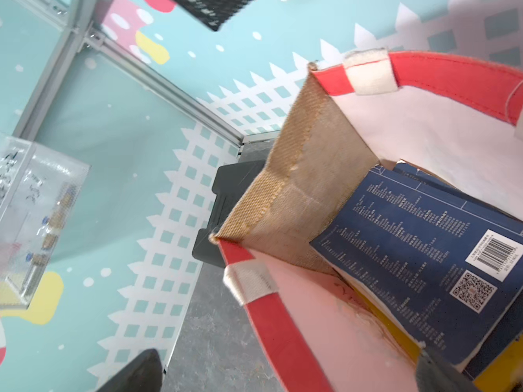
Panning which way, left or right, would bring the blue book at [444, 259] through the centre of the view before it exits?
right
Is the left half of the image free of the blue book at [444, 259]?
yes
